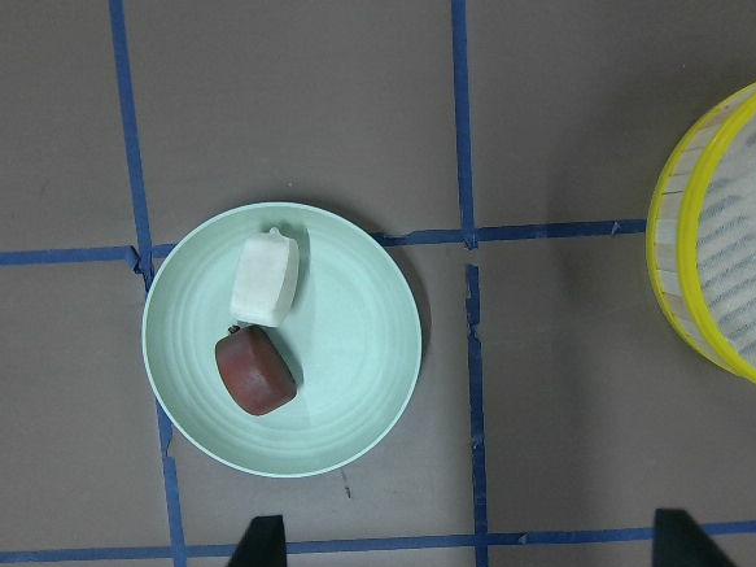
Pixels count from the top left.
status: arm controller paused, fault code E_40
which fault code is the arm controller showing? the arm controller is showing fault code E_40.
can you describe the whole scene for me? a pale green plate sits on a grey surface marked with lines of blue tape, and it holds one white object and one dark red object. a round white container with yellow bands is partly in view on the right. two dark gripper tips poke in at the bottom edge.
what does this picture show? a pale green plate holding a white object and a dark red object, on a grey surface marked with blue tape.
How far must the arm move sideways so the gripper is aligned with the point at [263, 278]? Left 121 mm
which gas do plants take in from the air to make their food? carbon dioxide
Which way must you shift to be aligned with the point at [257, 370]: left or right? Left
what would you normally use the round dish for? serving or holding food
